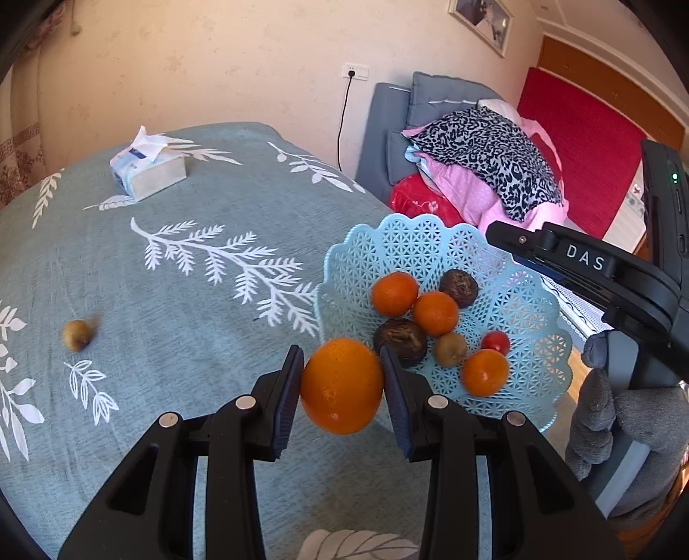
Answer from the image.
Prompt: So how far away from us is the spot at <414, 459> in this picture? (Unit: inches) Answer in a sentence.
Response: The spot at <414, 459> is at a depth of 2.6 in.

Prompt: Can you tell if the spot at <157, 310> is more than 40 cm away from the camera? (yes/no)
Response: No

